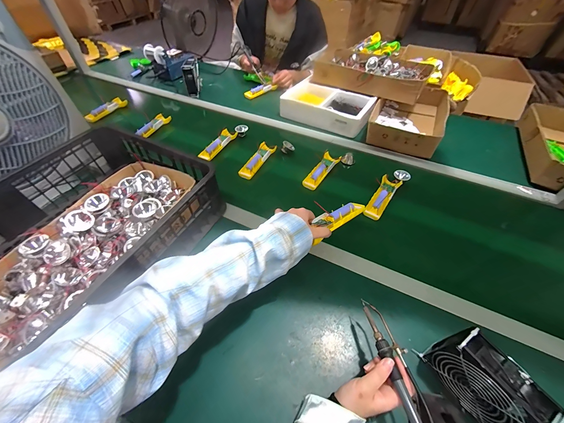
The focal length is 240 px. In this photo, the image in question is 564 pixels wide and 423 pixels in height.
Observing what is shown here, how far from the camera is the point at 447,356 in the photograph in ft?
1.195

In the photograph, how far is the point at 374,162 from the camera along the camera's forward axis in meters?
0.764

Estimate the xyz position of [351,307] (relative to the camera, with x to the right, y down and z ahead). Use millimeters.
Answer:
(139, 191, 481)

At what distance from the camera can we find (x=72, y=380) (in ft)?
0.631

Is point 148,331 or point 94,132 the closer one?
point 148,331

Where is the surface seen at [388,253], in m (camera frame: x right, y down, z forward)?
(0.261, 0.103, 0.593)

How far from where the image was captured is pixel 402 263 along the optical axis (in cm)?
56.8

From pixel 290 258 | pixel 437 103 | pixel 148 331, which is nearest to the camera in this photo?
pixel 148 331

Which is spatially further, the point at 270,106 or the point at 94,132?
the point at 270,106

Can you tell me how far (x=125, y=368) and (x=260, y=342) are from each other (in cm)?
26.6

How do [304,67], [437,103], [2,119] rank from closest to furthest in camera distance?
1. [2,119]
2. [437,103]
3. [304,67]

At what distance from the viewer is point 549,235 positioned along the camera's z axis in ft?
1.975

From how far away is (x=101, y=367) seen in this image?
0.210 m

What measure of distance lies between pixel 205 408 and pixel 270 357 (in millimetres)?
123

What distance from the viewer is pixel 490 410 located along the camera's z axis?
0.331 m

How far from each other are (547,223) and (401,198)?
36.3 cm

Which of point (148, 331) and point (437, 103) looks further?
point (437, 103)

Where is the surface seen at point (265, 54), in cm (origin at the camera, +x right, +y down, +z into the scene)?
(-8.0, -77.5, 119.7)

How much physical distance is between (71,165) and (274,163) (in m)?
0.577

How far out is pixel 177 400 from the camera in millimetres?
391

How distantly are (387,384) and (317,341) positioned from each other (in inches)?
5.22

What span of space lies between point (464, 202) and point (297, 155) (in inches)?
20.02

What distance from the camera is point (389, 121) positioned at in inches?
37.09
